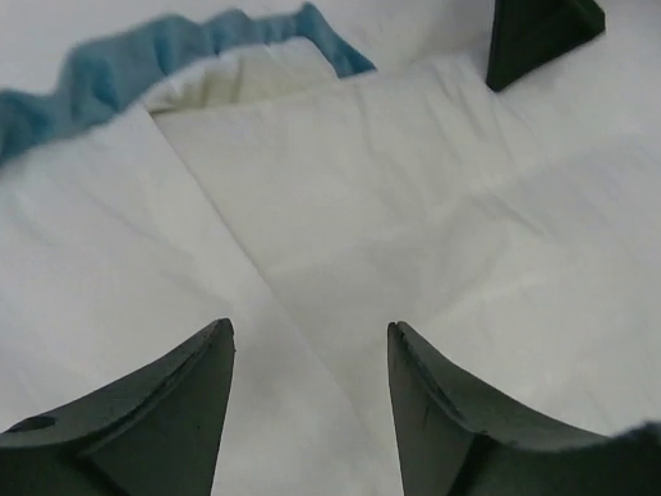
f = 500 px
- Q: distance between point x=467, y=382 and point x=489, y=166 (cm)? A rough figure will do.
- 34 centimeters
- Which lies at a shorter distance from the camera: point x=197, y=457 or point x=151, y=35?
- point x=197, y=457
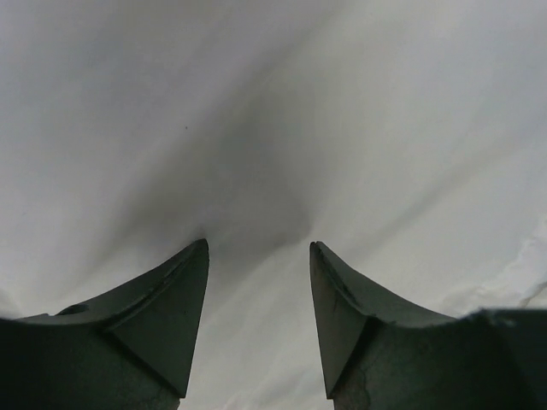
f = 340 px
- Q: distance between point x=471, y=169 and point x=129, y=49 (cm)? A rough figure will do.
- 15 centimeters
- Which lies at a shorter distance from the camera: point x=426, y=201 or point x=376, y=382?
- point x=376, y=382
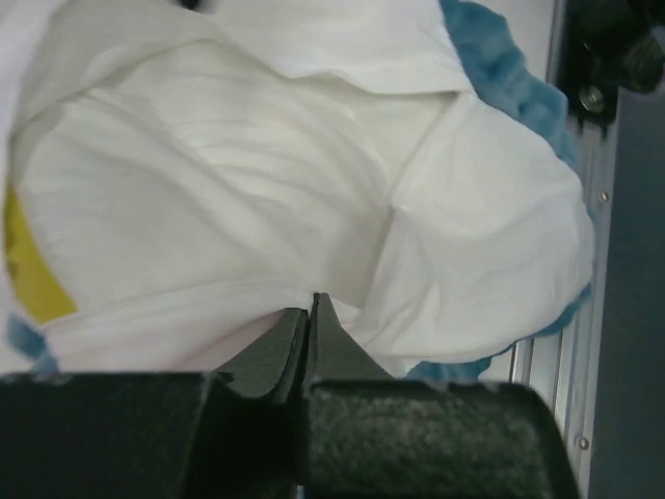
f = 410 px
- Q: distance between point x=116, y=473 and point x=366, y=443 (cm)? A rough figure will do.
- 2 centimeters
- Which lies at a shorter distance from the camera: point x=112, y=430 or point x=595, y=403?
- point x=112, y=430
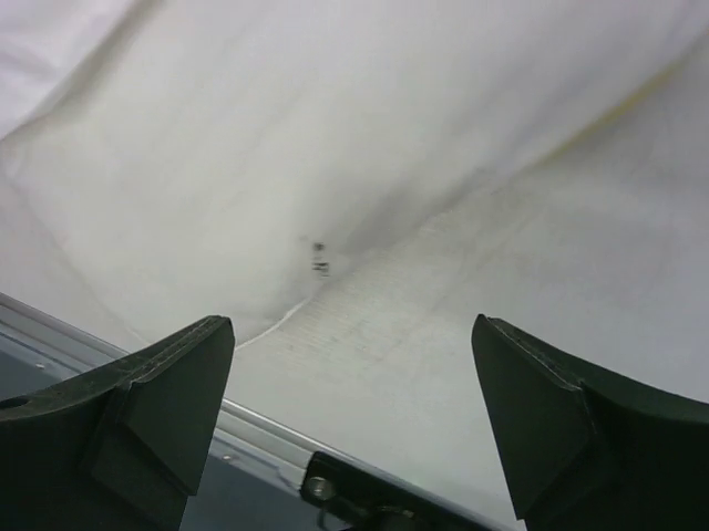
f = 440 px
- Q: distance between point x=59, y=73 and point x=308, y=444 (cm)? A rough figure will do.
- 34 centimeters
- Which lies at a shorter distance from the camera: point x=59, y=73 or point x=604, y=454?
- point x=604, y=454
